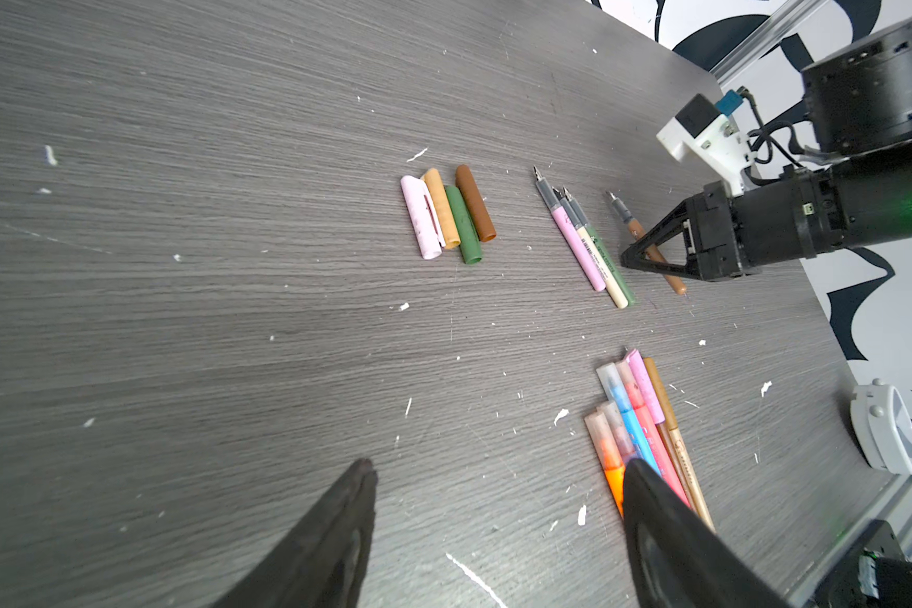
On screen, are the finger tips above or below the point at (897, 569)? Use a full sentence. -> The finger tips appear above the point at (897, 569) in the photo.
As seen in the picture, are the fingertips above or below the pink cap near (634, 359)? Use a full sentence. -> The fingertips appear below the pink cap near (634, 359) in the picture.
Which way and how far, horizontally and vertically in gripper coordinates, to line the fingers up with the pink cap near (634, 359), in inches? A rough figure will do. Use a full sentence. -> To line the gripper up with the pink cap near (634, 359) in its own frame, it should move 5 in right and 4 in down.
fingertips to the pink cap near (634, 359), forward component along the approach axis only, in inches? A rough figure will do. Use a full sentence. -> The forward distance from the fingertips along the tool axis to the pink cap near (634, 359) is 7 in.
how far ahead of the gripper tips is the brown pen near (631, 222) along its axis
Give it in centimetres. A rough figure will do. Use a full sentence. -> Depth-wise, along the approach, the brown pen near (631, 222) lies in front of the fingers by 29 cm.
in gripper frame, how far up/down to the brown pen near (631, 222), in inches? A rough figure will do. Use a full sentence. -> The gripper's vertical error to the brown pen near (631, 222), expressed in its own frame, is 1 in down.
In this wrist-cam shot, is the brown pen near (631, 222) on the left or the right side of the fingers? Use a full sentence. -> With the gripper as reference, the brown pen near (631, 222) sits to the right.
